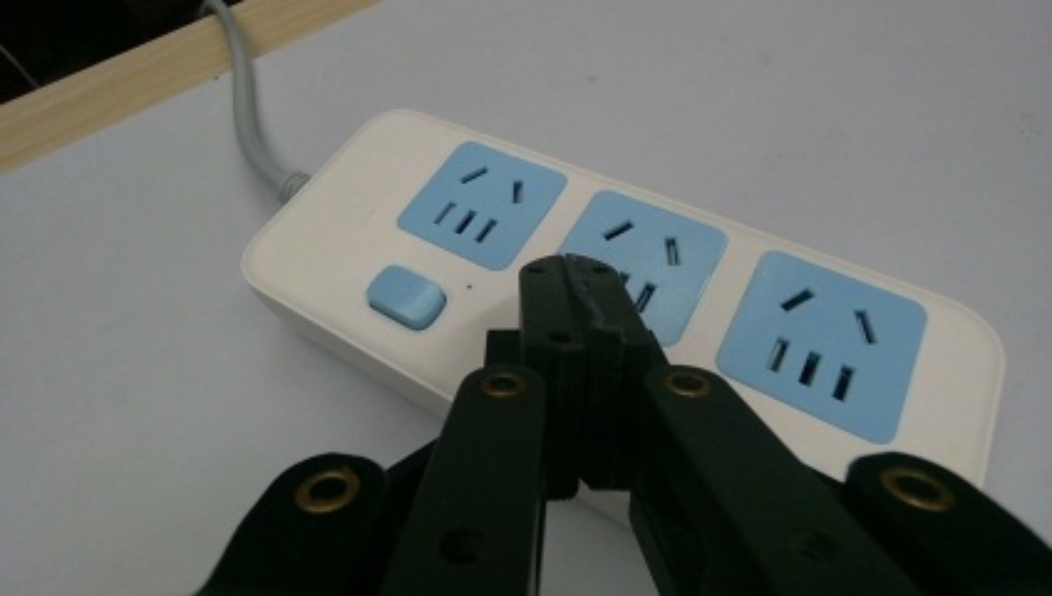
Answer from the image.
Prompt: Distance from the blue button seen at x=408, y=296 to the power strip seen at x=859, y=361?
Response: approx 9.6 cm

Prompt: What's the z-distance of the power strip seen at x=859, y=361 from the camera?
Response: That's 10.6 cm.

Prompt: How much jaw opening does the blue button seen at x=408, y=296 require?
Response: About 1.2 cm across.

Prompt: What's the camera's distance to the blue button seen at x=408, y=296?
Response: The blue button seen at x=408, y=296 sits about 12.4 cm away.

